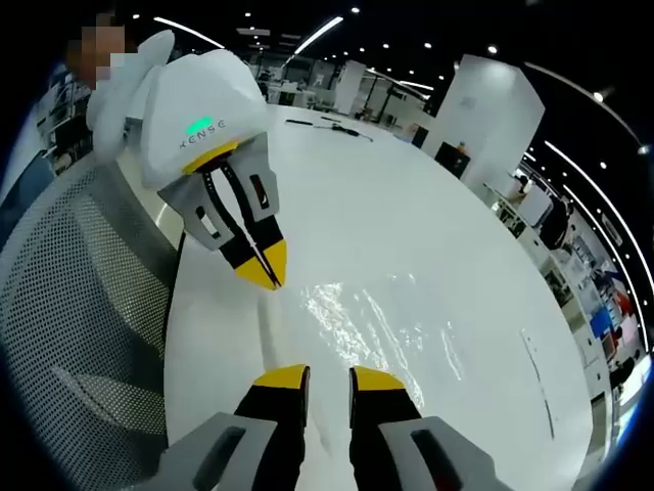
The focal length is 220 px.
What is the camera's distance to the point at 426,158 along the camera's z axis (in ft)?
3.760

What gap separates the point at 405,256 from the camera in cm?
34.2

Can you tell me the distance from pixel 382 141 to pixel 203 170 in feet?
3.716

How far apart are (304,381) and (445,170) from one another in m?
1.374

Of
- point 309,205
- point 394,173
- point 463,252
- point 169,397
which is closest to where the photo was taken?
point 169,397

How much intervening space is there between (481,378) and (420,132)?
268.9 centimetres

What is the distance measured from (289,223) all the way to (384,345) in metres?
0.211

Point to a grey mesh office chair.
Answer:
[72, 339]

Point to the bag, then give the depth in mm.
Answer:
(368, 317), 239 mm

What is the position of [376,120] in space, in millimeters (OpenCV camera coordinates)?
(1172, -3376, 4347)

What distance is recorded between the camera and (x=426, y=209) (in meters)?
0.517

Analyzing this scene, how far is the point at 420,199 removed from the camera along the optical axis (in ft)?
1.797

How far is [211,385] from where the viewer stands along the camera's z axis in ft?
0.461

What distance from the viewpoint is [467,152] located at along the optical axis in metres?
1.692

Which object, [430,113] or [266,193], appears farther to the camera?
[430,113]

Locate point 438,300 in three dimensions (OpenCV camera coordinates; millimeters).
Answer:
(169, 63, 294)

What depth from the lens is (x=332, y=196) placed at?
40.2 centimetres

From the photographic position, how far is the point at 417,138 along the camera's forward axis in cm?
214.7
